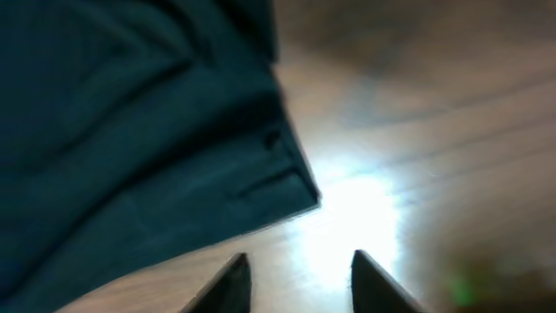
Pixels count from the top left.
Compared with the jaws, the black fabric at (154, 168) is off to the left.
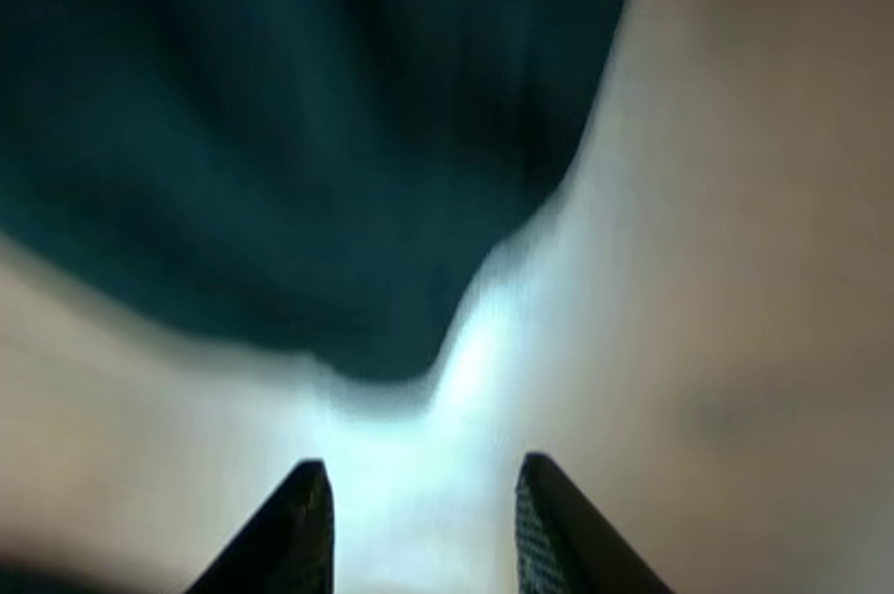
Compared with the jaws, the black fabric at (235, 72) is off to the left.
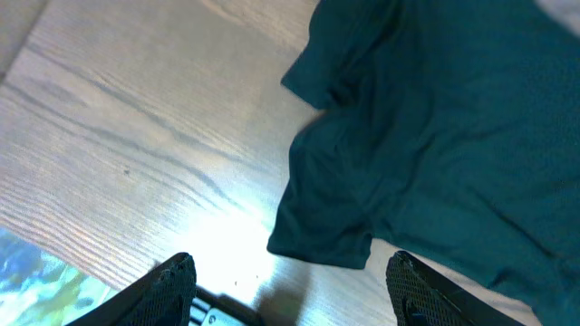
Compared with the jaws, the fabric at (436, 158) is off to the right.
